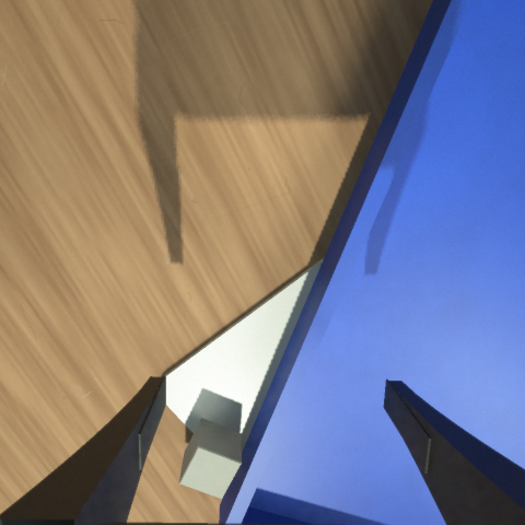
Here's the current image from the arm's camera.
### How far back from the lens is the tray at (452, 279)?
Approximately 17.2 cm

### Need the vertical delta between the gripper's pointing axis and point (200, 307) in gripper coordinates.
Up by 1.6 cm

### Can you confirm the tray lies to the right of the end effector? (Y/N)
Y

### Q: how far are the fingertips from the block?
Approximately 5.6 cm

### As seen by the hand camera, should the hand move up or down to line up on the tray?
Up

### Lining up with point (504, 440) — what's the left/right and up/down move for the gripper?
Right by 11.5 cm; down by 5.2 cm

